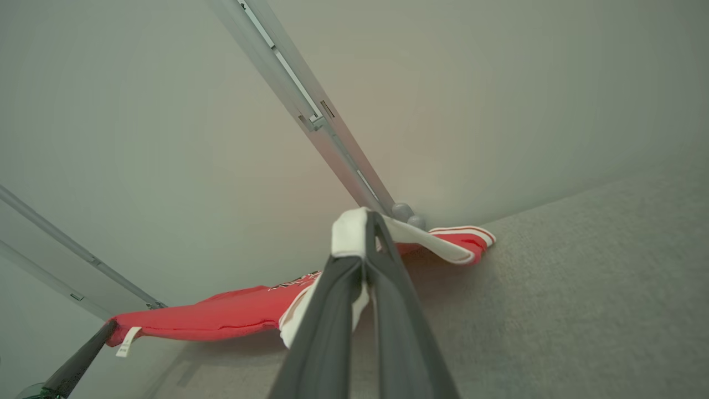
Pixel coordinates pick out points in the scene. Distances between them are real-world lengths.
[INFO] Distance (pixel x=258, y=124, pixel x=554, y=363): 501 mm.
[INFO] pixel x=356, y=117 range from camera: 458 mm.
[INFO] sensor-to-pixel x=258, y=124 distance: 493 mm.
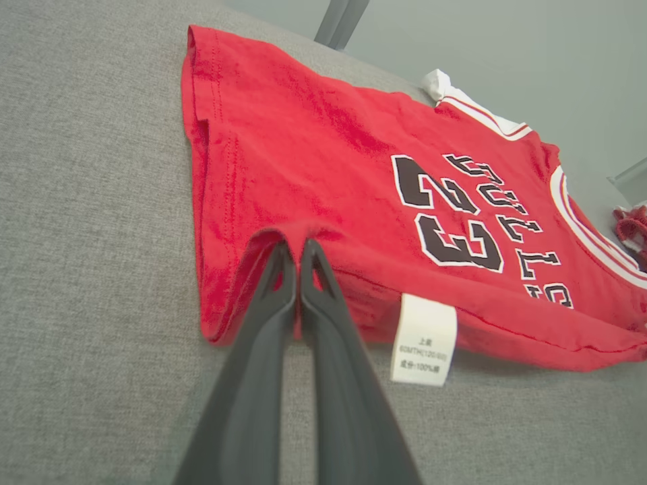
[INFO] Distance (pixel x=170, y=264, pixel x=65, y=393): 62 mm.
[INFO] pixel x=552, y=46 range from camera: 695 mm.
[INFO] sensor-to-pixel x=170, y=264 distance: 146 mm.
